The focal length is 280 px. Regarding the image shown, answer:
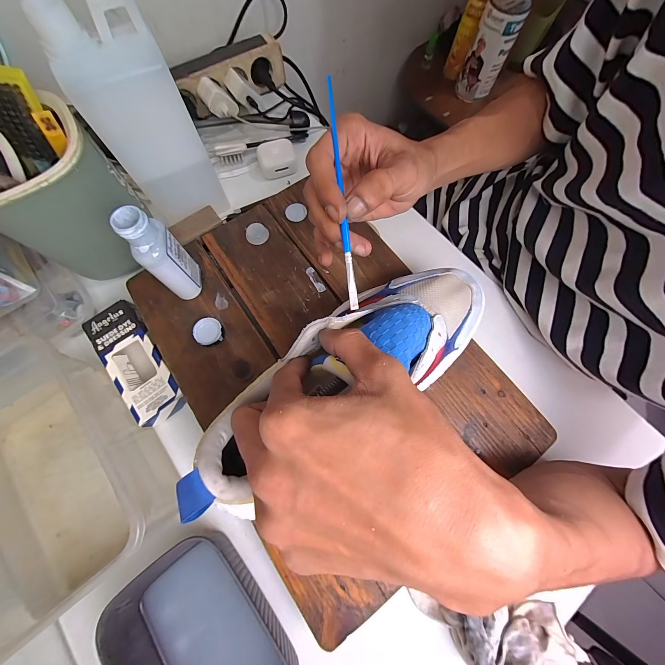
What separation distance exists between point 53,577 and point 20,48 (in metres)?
0.642

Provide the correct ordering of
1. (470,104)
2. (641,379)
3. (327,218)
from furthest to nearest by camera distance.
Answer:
(470,104), (641,379), (327,218)

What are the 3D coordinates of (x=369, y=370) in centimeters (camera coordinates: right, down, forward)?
(1.9, 2.0, 14.8)

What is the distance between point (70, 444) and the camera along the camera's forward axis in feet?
1.005

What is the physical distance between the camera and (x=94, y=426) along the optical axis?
11.38 inches

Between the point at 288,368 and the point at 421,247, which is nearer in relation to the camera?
the point at 288,368

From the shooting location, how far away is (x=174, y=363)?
0.300 meters

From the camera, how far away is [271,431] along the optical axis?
0.122 meters

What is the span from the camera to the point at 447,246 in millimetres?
396

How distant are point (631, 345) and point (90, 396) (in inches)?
20.16

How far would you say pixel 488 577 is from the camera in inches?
3.96

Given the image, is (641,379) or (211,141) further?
(211,141)

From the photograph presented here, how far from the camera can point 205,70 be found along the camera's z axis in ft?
1.370

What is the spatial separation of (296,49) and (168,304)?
0.642m

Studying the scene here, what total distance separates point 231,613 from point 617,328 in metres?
0.445

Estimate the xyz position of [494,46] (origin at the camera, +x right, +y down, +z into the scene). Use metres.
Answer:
(0.352, -0.623, 0.614)

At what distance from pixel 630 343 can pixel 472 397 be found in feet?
0.437

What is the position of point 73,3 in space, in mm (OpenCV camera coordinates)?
(-344, -436, 375)

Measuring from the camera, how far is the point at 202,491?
0.156 m

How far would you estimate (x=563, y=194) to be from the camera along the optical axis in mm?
264

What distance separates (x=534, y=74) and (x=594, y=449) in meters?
0.401

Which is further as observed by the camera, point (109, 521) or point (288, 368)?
point (109, 521)

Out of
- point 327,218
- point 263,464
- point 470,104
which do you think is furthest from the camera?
point 470,104
